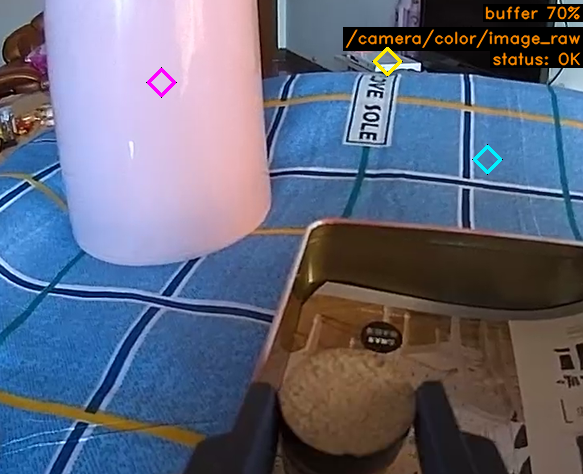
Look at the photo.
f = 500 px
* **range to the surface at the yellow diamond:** 2102 mm
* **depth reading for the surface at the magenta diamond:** 237 mm
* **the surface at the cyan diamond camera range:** 353 mm
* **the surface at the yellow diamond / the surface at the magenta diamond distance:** 2057 mm
